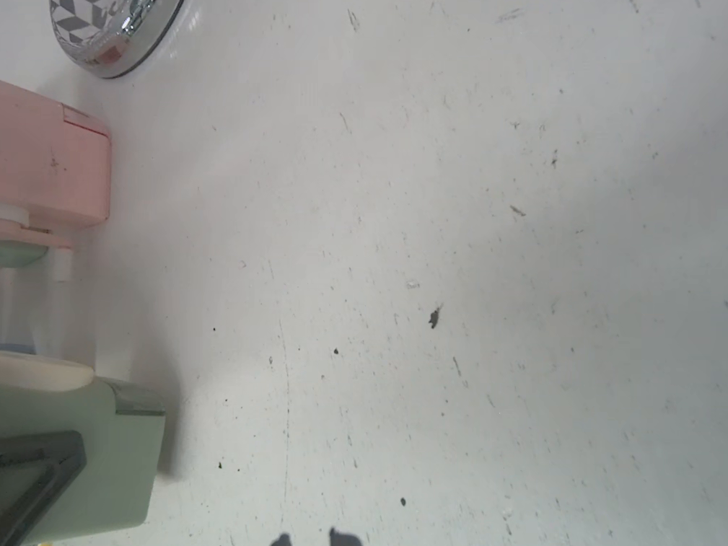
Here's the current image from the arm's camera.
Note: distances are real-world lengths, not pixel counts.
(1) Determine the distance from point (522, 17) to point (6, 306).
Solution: Roughly 0.352 metres
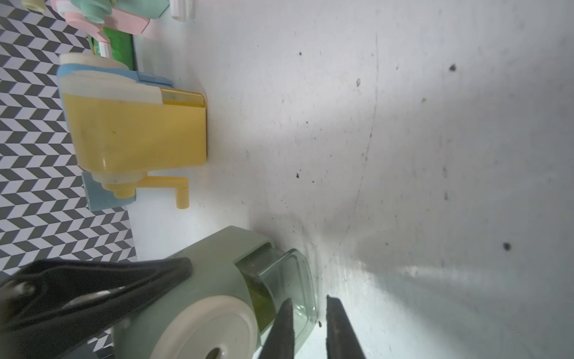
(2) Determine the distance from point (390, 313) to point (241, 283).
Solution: Roughly 0.072 metres
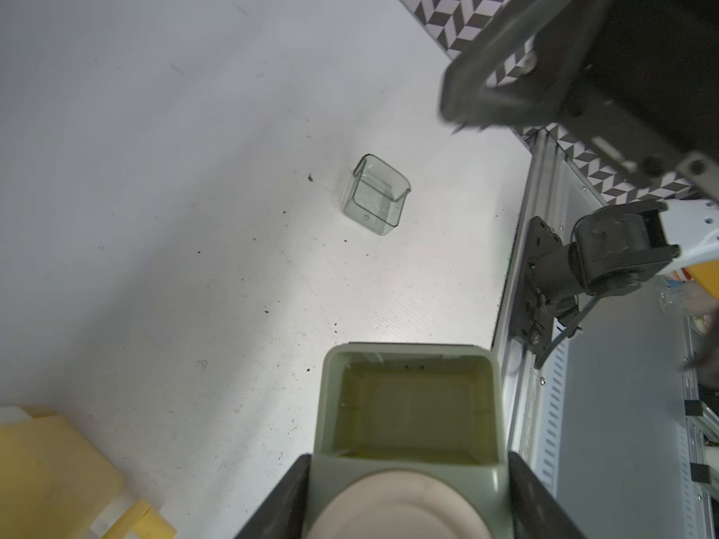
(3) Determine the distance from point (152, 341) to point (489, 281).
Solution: Roughly 0.347 metres
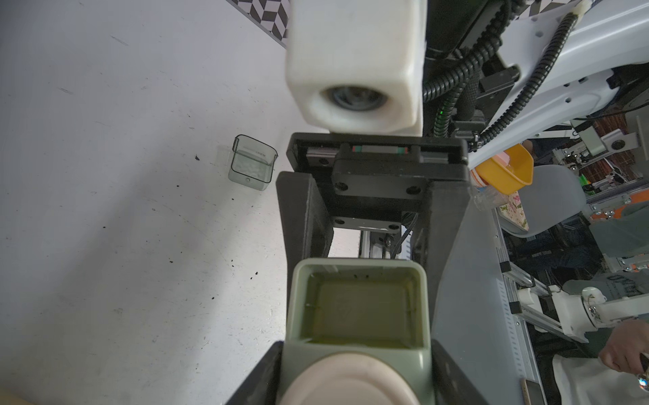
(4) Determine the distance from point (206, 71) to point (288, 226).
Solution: Roughly 0.370 metres
